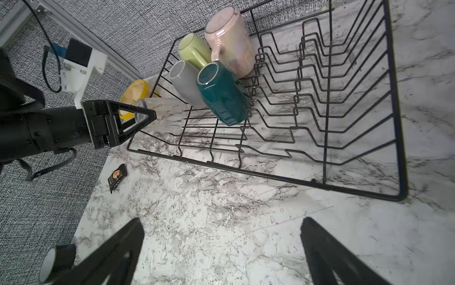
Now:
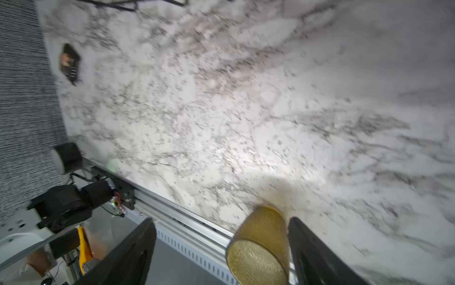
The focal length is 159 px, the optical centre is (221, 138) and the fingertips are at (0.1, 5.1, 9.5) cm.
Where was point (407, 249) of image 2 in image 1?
out of view
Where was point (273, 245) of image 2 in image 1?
out of view
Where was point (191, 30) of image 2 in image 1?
[211, 178]
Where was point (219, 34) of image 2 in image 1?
[228, 184]
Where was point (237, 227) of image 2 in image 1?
out of view
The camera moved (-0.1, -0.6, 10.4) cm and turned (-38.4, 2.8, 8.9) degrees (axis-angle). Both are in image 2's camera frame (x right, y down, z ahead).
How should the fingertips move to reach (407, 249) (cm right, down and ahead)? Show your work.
Match in image 1: out of view, so can't triangulate
Depth by eye ≈ 17.5 cm
Right of the camera ≈ 20.5 cm
Down from the camera ≈ 11.4 cm
Offset = (right, down, depth) − fingertips = (20.5, 11.4, 17.5) − (0.1, 5.1, 9.5) = (20.4, 6.3, 8.0) cm
Between the fingers? no
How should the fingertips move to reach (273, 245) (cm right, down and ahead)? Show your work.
Match in image 1: out of view, so can't triangulate
Depth by eye ≈ 17.4 cm
Right of the camera ≈ 5.7 cm
Down from the camera ≈ 11.0 cm
Offset = (right, down, depth) − fingertips = (5.7, 11.0, 17.4) − (0.1, 5.1, 9.5) = (5.6, 5.9, 7.9) cm
Between the fingers? no
